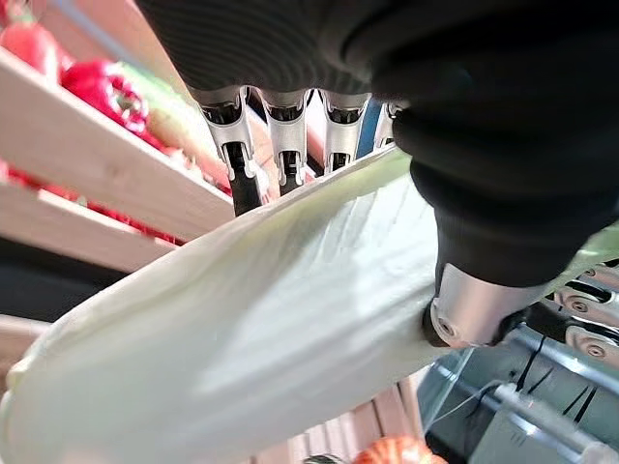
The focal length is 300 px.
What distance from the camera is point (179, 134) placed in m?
0.505

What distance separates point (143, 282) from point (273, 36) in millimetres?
84

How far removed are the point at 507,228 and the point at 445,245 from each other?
0.71 inches

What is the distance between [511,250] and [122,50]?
63.5 cm

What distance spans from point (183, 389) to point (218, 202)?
0.246 metres

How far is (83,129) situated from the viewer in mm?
227

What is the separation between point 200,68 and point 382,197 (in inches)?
2.80

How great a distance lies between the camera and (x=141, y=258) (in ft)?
1.099

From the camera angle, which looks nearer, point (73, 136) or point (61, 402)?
point (61, 402)

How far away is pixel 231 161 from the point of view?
0.488 ft

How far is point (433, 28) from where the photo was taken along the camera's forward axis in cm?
4.4

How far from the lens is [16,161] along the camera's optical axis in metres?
0.226

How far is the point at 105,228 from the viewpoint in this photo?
0.292m

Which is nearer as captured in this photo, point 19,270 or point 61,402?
point 61,402

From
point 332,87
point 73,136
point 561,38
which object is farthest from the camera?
point 73,136

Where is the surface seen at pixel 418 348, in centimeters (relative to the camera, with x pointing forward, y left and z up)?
(11.1, -3.7, -3.5)

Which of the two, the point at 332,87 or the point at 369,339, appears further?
the point at 369,339

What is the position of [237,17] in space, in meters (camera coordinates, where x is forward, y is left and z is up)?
(0.061, 0.016, 0.047)

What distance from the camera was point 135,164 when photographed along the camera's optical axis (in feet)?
0.856

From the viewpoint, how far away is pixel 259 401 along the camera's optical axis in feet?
0.334

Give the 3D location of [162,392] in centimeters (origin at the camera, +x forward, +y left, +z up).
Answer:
(10.3, 5.2, -4.8)

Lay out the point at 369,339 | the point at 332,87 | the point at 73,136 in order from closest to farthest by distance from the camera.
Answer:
1. the point at 332,87
2. the point at 369,339
3. the point at 73,136

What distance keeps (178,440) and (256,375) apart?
3.8 centimetres
